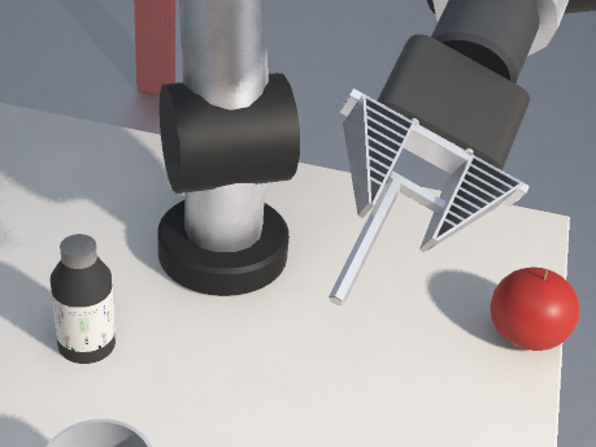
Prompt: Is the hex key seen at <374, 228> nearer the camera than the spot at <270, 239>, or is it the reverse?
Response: the hex key seen at <374, 228>

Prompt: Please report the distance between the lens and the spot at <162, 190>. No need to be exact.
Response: 40 inches

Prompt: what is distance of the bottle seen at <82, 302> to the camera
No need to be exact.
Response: 30 inches

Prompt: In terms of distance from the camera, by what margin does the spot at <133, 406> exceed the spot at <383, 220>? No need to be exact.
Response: 11 inches

